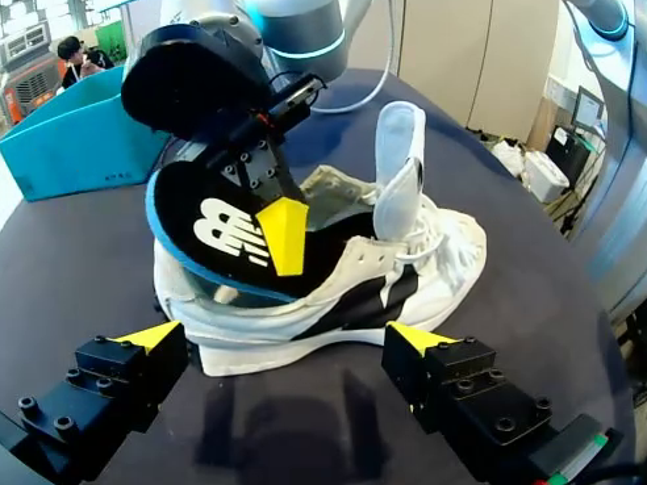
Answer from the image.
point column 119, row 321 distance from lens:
8.0 in.
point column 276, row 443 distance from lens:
6.3 in.
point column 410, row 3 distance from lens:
55.0 in.
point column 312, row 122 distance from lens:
19.4 in.
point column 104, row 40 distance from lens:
97.8 in.
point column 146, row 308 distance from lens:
8.6 in.
